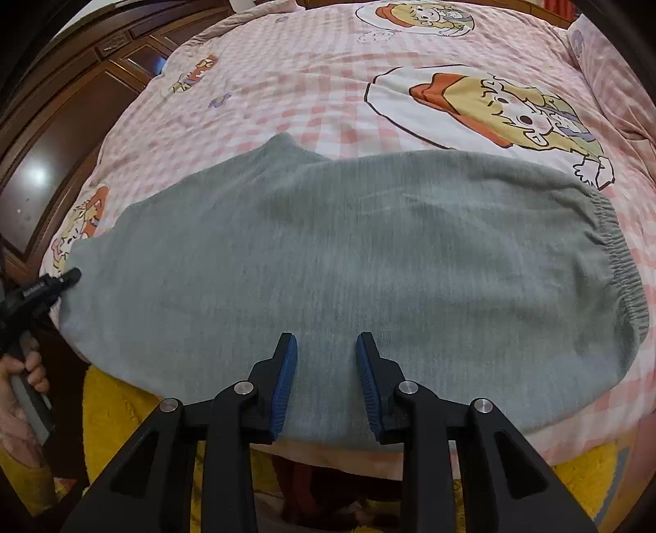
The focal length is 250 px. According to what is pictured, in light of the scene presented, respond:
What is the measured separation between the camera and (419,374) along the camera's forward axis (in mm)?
113

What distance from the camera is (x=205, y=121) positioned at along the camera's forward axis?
317 mm

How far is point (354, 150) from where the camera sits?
0.628ft

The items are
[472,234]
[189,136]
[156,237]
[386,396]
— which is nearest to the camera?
[386,396]

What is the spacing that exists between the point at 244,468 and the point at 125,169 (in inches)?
20.38

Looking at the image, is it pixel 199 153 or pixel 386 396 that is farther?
pixel 199 153

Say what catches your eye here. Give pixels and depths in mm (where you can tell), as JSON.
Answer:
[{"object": "grey pants", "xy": [328, 254], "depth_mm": 149}, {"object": "bed", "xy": [312, 82], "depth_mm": 287}, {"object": "elastic waistband", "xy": [619, 254]}]

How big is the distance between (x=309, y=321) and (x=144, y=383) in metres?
0.14

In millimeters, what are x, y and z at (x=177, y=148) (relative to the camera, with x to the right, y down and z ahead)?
(-228, -191, 295)

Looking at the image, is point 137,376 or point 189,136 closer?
point 137,376

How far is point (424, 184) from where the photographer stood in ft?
0.47

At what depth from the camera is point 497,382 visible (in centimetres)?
10.0

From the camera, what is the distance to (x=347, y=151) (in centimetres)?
19.2

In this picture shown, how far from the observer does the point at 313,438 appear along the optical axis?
0.376 ft

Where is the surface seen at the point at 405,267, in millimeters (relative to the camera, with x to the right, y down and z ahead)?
(42, -4, 134)

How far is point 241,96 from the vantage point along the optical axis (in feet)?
1.08

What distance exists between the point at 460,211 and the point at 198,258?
18.1cm

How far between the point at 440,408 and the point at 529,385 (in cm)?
8.1
